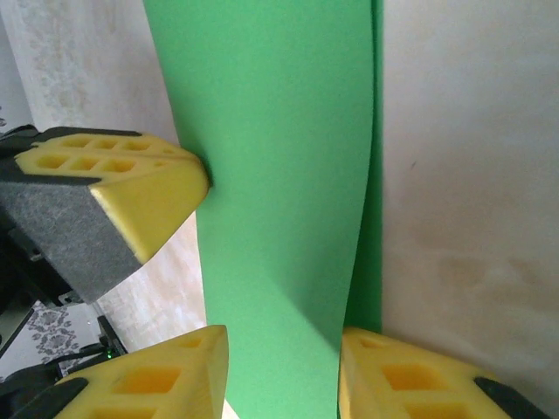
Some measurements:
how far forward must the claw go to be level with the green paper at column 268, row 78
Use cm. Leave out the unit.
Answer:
4
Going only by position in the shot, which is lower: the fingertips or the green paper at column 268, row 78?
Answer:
the fingertips
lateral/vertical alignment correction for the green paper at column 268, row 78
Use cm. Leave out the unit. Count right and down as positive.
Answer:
[+0, -6]
